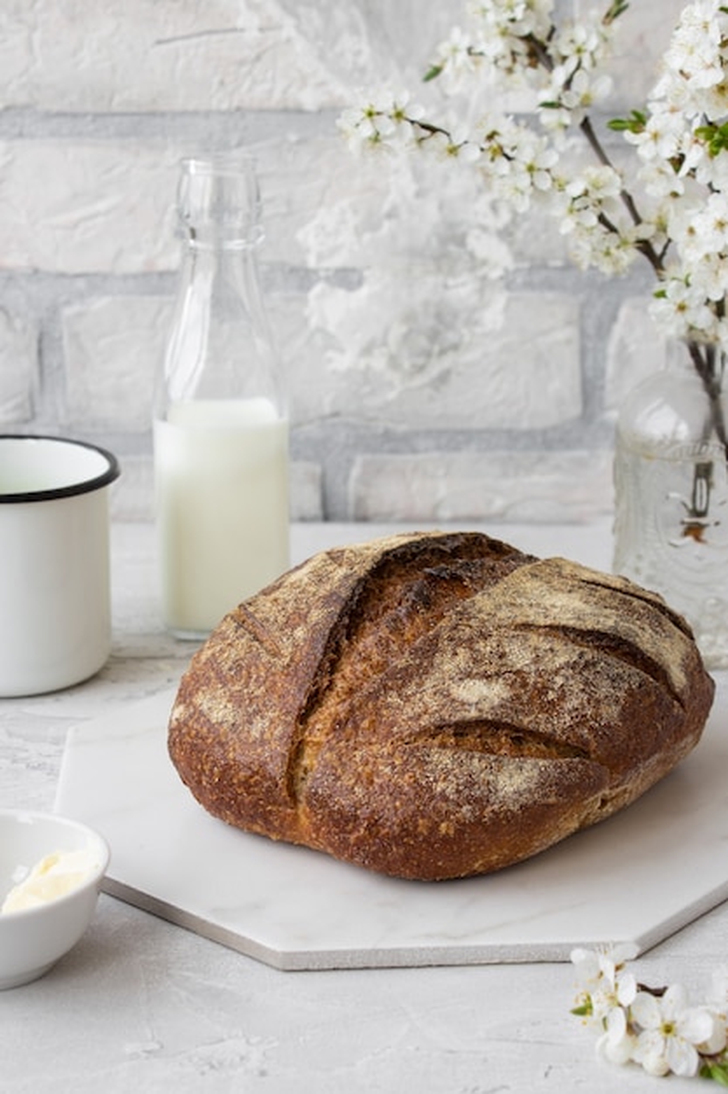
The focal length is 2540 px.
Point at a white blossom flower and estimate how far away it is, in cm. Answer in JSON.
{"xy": [669, 1031], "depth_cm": 85.7}
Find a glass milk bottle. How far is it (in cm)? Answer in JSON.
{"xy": [220, 411], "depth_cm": 123.6}
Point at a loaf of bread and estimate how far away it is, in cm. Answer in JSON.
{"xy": [435, 706], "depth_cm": 96.5}
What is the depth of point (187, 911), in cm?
94.1
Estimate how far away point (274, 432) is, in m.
1.228
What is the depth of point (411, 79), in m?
1.364
